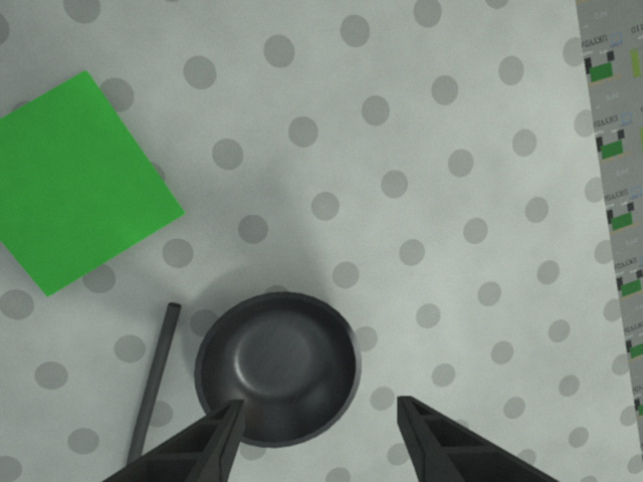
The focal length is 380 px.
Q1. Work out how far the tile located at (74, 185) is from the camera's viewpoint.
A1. around 17.1cm

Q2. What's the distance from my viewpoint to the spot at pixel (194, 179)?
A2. around 18.2cm

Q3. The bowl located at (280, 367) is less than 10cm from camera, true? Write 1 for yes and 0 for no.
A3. 0

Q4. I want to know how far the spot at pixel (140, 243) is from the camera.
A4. around 18.2cm

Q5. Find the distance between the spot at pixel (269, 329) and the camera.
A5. around 19.5cm

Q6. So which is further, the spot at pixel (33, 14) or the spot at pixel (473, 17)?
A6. the spot at pixel (473, 17)

